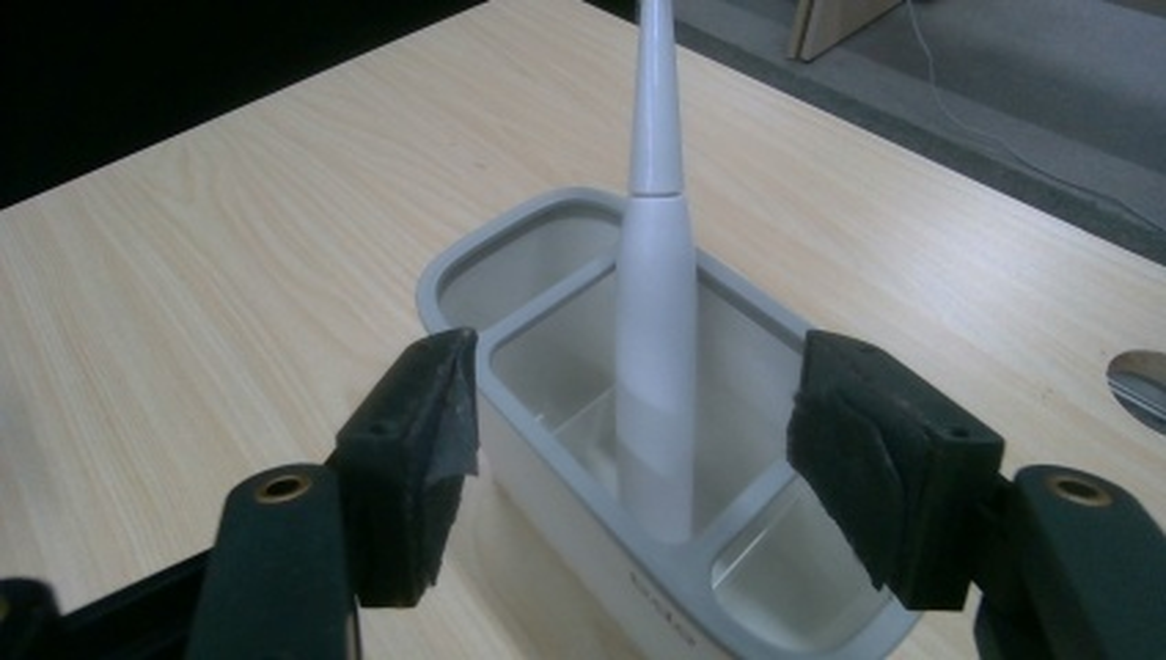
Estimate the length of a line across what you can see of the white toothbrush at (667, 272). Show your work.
Actual size: about 2.1 cm
Edge pixels: (620, 272), (694, 272)
Size in pixels = 694 - 620 = 74 px
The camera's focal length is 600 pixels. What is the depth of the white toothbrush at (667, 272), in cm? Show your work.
Depth = focal length * actual size / size in pixels = 600 * 2.1 / 74 = 17.0 cm
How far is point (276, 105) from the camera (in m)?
0.444
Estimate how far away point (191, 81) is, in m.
0.471
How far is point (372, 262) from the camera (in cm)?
34.1
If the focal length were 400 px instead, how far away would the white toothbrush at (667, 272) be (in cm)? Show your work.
Depth = focal length * actual size / size in pixels = 400 * 2.1 / 74 = 11.4 cm
